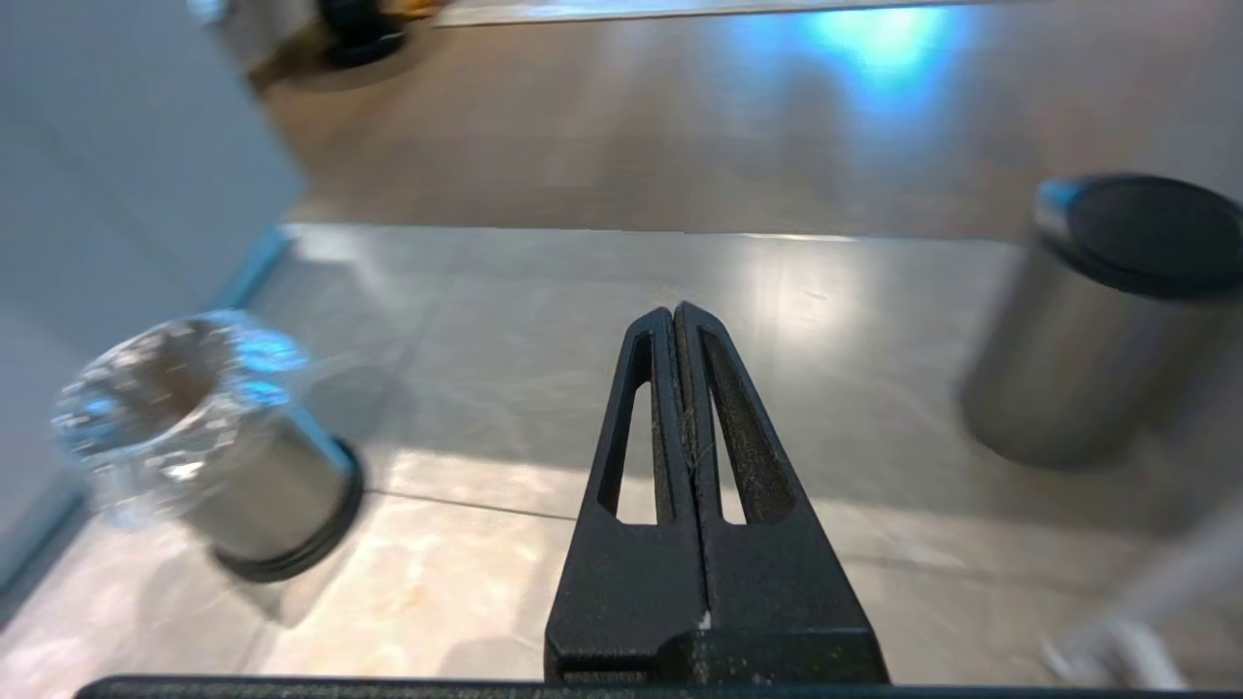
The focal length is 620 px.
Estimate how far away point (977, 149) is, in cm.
120.2
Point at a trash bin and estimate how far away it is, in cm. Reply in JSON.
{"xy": [1128, 282], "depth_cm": 59.3}
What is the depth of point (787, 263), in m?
1.066
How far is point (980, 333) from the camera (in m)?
0.921
